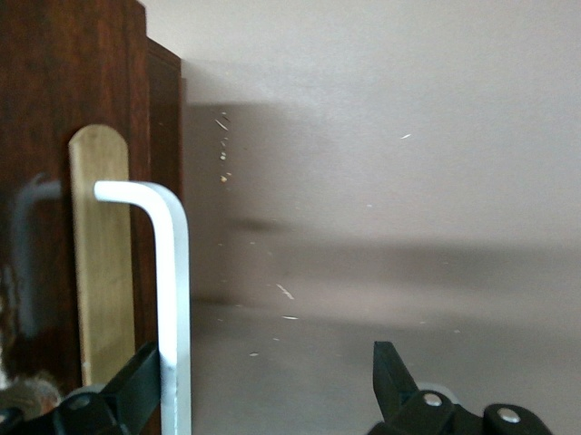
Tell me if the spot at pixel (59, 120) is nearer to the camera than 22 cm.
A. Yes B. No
A
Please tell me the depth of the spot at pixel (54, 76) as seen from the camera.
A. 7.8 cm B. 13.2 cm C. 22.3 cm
B
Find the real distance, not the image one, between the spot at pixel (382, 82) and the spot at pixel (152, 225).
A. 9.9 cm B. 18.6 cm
B
